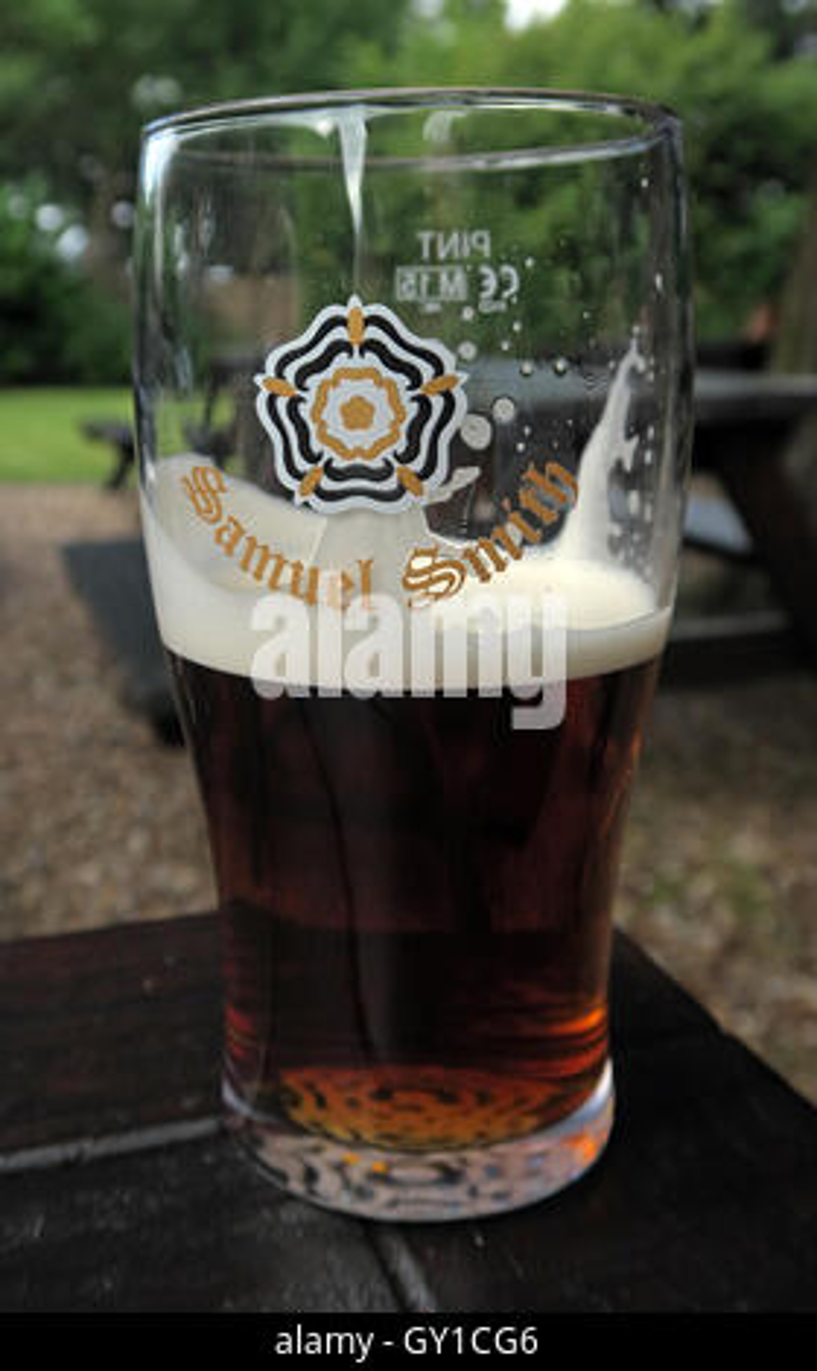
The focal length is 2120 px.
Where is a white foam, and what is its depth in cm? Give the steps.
Location: (372, 567)
Edges: (150, 555), (663, 619)
Apparent size = sqrt((663 - 150)^2 + (619 - 555)^2) = 517 px
Physical size ≈ 7.9 cm
Depth = focal length * physical size / apparent size = 2120 * 7.9 / 517 = 32.4 cm
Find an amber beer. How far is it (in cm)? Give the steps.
Location: (415, 899)
Edges: (404, 701), (427, 1144)
Apparent size = sqrt((427 - 404)^2 + (1144 - 701)^2) = 444 px
Physical size ≈ 7.0 cm
Depth = focal length * physical size / apparent size = 2120 * 7.0 / 444 = 33.4 cm
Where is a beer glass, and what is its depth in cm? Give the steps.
Location: (418, 599)
Edges: (409, 91), (418, 1212)
Apparent size = sqrt((418 - 409)^2 + (1212 - 91)^2) = 1121 px
Physical size ≈ 17.1 cm
Depth = focal length * physical size / apparent size = 2120 * 17.1 / 1121 = 32.3 cm
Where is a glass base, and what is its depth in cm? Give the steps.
Location: (430, 1171)
Edges: (266, 1171), (596, 1159)
Apparent size = sqrt((596 - 266)^2 + (1171 - 1159)^2) = 330 px
Physical size ≈ 5.3 cm
Depth = focal length * physical size / apparent size = 2120 * 5.3 / 330 = 34.0 cm
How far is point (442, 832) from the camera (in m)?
0.325
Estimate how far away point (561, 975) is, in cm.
34.3
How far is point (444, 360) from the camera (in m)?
0.302
